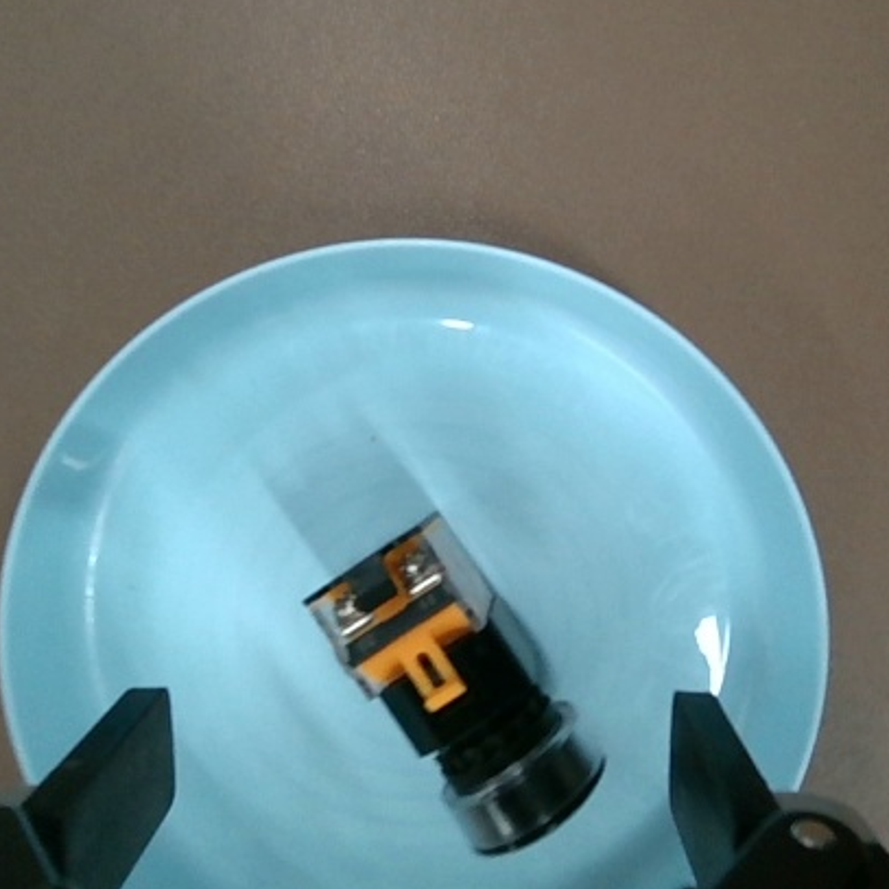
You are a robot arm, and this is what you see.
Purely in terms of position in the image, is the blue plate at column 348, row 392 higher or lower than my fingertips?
Higher
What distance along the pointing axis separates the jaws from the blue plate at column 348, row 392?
Approx. 0.036 meters
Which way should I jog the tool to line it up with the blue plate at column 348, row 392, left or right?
Left
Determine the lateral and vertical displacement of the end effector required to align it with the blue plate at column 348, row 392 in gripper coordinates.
0.019 meters to the left, 0.065 meters up
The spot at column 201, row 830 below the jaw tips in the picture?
Yes
